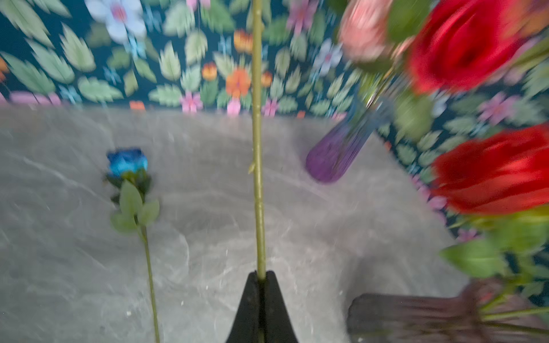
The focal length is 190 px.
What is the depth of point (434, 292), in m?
0.438
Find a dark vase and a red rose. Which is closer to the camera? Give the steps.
Dark vase: pixel (330, 157), depth: about 46.1 cm
Red rose: pixel (471, 177), depth: about 14.8 cm
Comparison: 14.8 < 46.1
Answer: red rose
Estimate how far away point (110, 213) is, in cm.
33.3
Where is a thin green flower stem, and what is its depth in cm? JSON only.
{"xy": [143, 229], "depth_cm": 33.4}
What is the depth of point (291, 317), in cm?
32.6
